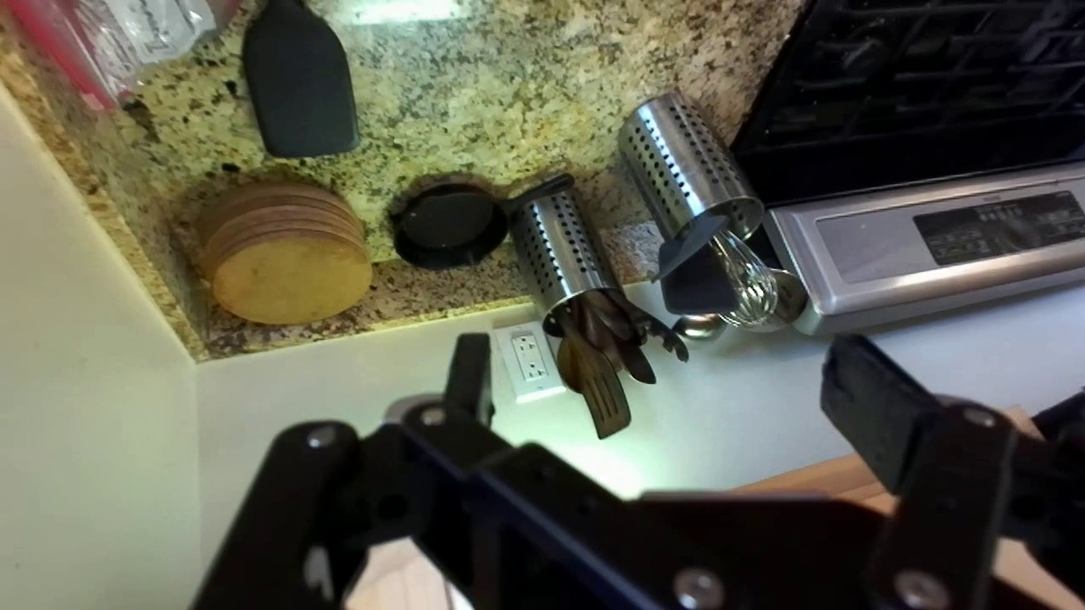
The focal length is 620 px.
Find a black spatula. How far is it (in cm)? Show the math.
Location: (292, 53)
Edge pixels: (248, 86), (348, 68)
Size in the image = sqrt((348 - 248)^2 + (86 - 68)^2) = 102 px
Physical size ≈ 9.4 cm
Distance = focal length * physical size / size in the image = 620 * 9.4 / 102 = 57.1 cm
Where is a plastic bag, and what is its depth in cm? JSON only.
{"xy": [103, 36], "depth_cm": 44.7}
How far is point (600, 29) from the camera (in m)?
0.673
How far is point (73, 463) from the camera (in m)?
0.442
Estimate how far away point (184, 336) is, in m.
0.734
